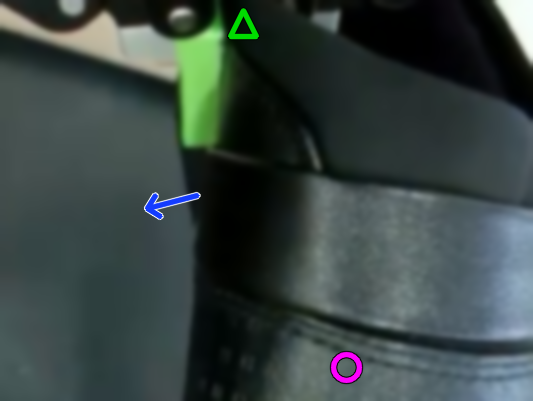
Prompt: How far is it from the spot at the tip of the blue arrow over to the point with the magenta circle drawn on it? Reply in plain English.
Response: The 3D distance between the spot at the tip of the blue arrow and the point with the magenta circle drawn on it comes to 191 mm.

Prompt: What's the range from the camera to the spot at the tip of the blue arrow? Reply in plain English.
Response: The spot at the tip of the blue arrow lies at roughly 273 mm from the camera.

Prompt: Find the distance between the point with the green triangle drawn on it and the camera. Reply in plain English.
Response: From the lens, the point with the green triangle drawn on it is about 106 mm away.

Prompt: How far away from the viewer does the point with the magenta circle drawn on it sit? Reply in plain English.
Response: Along the camera's viewing axis, the point with the magenta circle drawn on it is 93 mm out.

